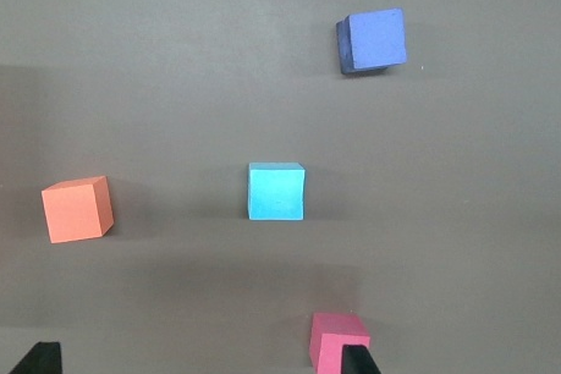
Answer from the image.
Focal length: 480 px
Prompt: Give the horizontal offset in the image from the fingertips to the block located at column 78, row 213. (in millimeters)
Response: Around 165 millimeters to the left.

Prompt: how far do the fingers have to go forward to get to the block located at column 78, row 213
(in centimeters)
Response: About 37.0 centimeters.

